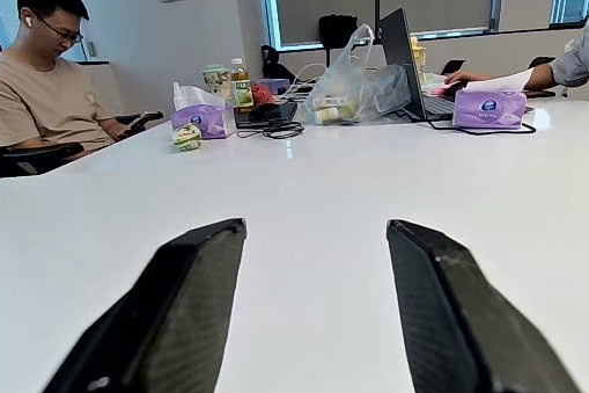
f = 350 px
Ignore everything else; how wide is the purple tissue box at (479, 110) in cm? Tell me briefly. Around 6.5 centimetres, I'd say.
